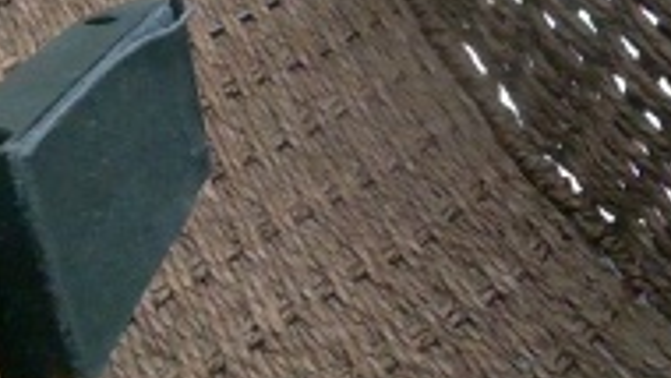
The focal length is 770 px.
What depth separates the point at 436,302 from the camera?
0.224 meters

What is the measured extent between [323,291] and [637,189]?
93mm

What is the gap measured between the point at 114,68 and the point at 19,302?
24 mm

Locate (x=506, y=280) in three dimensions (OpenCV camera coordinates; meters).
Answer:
(0.051, 0.027, 0.225)

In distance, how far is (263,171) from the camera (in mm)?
245

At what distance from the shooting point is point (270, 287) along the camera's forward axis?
8.98 inches

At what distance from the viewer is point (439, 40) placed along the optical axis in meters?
0.261

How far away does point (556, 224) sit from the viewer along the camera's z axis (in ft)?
0.762

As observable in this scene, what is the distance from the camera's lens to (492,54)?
0.781 ft

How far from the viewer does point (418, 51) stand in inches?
10.40

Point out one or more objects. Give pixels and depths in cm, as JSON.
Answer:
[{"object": "woven wall", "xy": [626, 8], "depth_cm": 16.7}]

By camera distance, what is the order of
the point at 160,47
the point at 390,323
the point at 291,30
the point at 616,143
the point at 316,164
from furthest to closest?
the point at 291,30 → the point at 316,164 → the point at 390,323 → the point at 616,143 → the point at 160,47

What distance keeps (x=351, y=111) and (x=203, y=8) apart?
0.068 meters

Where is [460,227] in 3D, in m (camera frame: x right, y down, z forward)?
(0.039, 0.012, 0.234)

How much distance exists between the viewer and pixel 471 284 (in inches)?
8.87

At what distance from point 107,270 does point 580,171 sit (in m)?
0.167

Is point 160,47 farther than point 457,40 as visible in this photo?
No

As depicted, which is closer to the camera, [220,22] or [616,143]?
[616,143]
